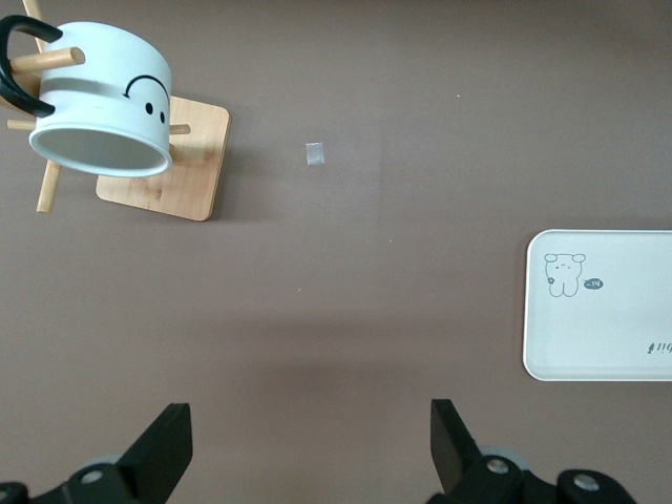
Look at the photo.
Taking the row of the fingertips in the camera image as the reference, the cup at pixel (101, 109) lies above it.
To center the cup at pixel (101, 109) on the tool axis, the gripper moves 15.6 cm to the left and 15.4 cm up.
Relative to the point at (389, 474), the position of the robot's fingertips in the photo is higher.
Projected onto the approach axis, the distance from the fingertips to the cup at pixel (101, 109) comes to 13.0 cm.
